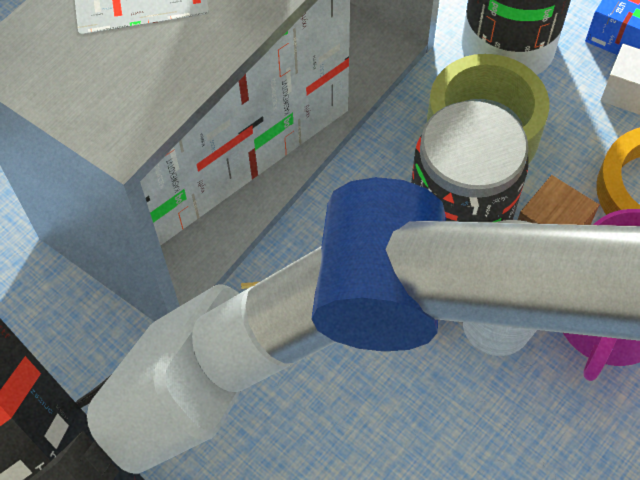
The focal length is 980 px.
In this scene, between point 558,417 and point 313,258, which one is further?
point 558,417

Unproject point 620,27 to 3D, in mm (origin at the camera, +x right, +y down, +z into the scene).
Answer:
(269, -191, 883)

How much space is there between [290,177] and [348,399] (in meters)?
0.20

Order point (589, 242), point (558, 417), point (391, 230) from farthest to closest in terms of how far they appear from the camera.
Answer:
point (558, 417), point (391, 230), point (589, 242)

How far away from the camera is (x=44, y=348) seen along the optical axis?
2.545ft

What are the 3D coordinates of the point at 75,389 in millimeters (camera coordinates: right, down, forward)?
(-188, 115, 759)

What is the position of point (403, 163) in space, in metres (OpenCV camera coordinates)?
(0.073, -0.067, 0.857)

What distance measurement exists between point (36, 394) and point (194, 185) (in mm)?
227

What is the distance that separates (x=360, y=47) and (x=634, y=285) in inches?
22.48

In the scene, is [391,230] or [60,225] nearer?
[391,230]

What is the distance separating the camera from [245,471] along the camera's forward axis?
726 millimetres

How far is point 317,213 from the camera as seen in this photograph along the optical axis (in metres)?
0.83

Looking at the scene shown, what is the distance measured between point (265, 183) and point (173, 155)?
0.12m

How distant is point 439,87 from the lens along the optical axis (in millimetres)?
837

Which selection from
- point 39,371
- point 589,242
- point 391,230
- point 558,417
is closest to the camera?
point 589,242

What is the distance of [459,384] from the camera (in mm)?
757

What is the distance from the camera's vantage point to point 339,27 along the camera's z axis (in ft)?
2.51

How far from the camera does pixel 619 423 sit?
29.13 inches

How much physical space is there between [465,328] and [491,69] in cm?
23.6

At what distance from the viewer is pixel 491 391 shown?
75.4 cm

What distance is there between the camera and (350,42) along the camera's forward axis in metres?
0.91

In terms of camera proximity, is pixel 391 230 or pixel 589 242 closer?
pixel 589 242

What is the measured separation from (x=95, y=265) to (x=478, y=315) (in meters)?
0.42
